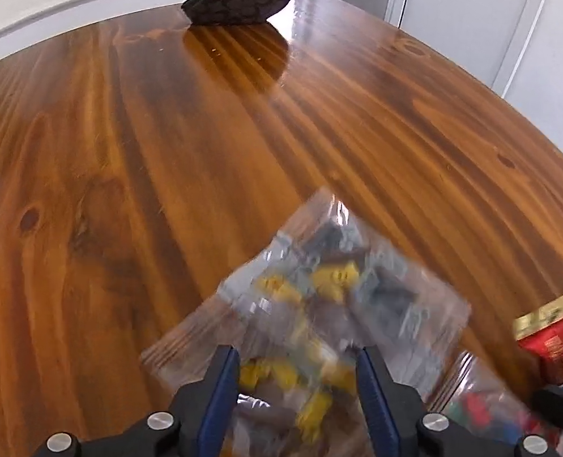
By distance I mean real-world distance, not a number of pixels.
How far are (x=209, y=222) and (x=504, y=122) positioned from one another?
303mm

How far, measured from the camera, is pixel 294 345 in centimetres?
12.9

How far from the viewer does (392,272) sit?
156 millimetres

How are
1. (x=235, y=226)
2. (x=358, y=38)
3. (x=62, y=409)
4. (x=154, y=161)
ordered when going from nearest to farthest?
(x=62, y=409), (x=235, y=226), (x=154, y=161), (x=358, y=38)

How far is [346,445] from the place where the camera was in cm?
10.6

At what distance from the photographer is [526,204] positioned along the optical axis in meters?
0.208

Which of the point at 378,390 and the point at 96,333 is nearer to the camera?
the point at 378,390

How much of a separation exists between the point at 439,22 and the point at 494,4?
13.42 inches

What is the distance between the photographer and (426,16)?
4.783 feet

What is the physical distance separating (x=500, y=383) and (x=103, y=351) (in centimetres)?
17.5

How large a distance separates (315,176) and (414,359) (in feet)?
0.379

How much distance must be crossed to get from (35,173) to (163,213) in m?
0.113

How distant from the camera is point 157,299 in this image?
0.473ft

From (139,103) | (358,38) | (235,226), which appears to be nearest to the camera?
(235,226)

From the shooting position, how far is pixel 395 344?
0.131 metres

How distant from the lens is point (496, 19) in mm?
1128

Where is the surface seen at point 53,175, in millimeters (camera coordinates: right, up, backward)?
(-149, 38, -193)

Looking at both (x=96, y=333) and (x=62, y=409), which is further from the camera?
(x=96, y=333)

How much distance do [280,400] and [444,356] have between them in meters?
0.074

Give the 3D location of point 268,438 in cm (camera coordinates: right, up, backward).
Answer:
(-0.5, -7.5, -10.9)

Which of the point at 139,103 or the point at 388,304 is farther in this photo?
the point at 139,103

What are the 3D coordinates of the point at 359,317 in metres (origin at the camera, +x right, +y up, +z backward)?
(0.032, -0.036, -0.137)

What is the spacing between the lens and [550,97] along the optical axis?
3.504ft
